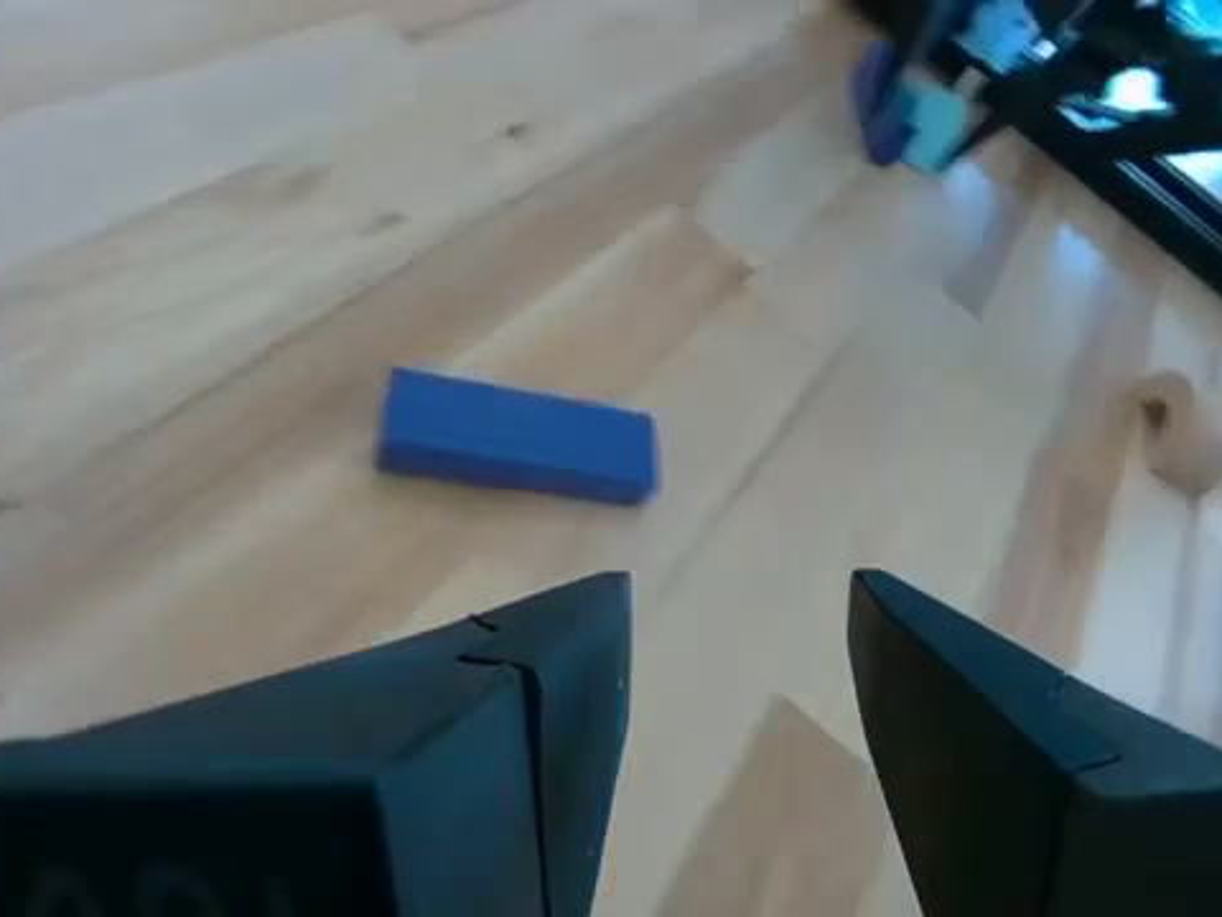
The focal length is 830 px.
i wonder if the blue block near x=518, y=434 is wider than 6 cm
Nope.
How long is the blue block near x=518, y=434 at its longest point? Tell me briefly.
The span of the blue block near x=518, y=434 along its longest direction is 7.4 cm.
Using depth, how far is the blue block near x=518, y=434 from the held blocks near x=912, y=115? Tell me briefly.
Going straight from the blue block near x=518, y=434 to the held blocks near x=912, y=115 covers 28.9 cm.
